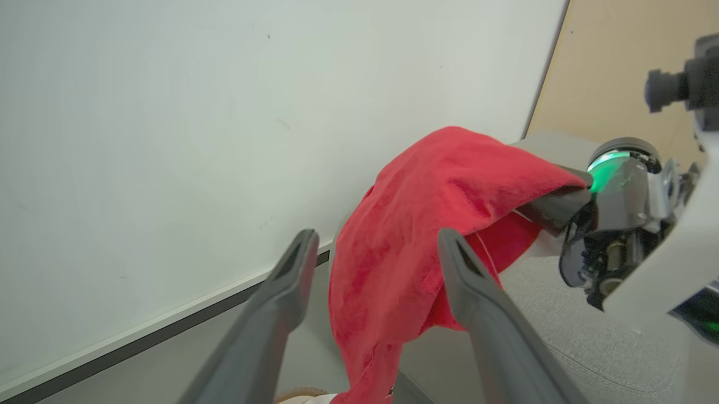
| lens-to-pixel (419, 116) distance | 97.9 centimeters. |
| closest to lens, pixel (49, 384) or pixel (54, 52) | Pixel (54, 52). |
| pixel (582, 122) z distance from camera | 115.1 centimeters. |
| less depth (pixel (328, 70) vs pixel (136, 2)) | Pixel (136, 2). |
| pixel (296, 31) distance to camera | 60.9 centimeters. |
